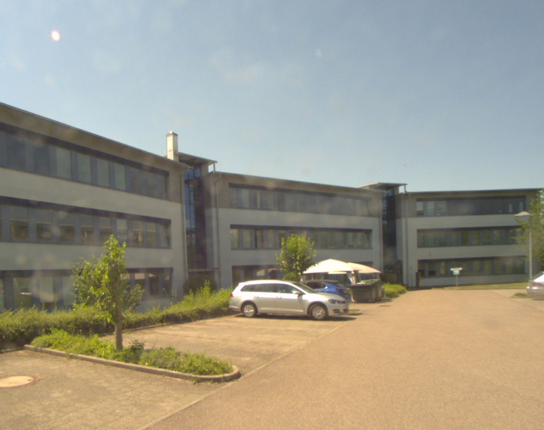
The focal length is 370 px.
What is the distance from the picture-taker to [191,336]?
1002cm

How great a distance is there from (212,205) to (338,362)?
2200 cm

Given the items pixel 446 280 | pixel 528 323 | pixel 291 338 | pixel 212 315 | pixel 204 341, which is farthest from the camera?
pixel 446 280

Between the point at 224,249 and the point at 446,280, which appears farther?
the point at 446,280

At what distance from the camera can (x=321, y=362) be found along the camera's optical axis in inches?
279

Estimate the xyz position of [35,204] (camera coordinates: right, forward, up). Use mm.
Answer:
(-10856, 15422, 657)

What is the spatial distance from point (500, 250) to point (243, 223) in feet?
101

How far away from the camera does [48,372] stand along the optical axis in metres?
5.68

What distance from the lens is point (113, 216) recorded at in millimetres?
19535

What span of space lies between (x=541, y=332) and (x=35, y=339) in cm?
1251

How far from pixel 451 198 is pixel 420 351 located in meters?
39.8

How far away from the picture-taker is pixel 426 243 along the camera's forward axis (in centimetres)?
4338

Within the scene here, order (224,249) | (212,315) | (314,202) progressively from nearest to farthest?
(212,315), (224,249), (314,202)

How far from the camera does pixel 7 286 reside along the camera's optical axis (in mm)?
13616

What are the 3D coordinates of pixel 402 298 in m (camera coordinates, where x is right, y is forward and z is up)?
(7.38, 23.31, -5.06)

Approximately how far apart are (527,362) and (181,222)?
21.0 metres

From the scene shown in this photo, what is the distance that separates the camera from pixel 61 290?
52.3ft

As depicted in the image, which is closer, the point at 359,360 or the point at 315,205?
the point at 359,360

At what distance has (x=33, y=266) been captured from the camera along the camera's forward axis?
1471cm

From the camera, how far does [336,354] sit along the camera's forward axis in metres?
7.77

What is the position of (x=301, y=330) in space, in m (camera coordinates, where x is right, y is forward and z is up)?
(0.83, 11.16, -3.50)

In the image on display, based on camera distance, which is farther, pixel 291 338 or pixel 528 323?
pixel 528 323

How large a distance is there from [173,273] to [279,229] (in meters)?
11.5
